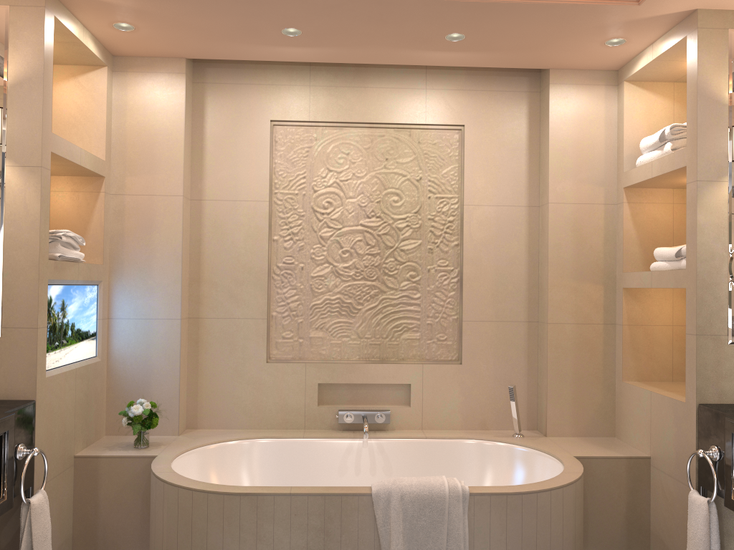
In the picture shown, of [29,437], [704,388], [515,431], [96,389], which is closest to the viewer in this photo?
[29,437]

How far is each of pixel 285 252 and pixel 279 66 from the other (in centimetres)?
102

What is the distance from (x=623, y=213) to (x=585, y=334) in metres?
0.66

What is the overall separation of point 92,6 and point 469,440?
2708 millimetres

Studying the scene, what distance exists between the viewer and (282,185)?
3496 millimetres

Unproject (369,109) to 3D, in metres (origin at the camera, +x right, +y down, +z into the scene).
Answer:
(0.01, -0.91, 3.50)

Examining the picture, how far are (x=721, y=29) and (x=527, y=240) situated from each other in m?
1.34

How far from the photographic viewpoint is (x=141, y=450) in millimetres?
2969

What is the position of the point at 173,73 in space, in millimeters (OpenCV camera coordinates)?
(-1008, -1049, 3305)

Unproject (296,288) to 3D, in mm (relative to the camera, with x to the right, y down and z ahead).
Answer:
(-387, 73, 3488)

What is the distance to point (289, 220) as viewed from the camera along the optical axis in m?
3.49

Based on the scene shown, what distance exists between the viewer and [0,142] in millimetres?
2508

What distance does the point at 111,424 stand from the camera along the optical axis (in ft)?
10.7

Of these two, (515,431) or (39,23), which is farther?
(515,431)

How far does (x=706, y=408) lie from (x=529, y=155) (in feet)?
5.32

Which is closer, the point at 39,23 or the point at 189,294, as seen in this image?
the point at 39,23

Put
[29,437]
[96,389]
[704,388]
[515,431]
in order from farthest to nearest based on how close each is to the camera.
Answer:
[515,431] → [96,389] → [704,388] → [29,437]

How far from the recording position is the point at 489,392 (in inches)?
138

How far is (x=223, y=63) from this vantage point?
347 centimetres

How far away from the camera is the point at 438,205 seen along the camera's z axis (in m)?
3.53

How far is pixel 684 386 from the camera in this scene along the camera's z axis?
125 inches

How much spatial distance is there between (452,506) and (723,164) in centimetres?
178

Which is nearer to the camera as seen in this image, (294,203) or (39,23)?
(39,23)
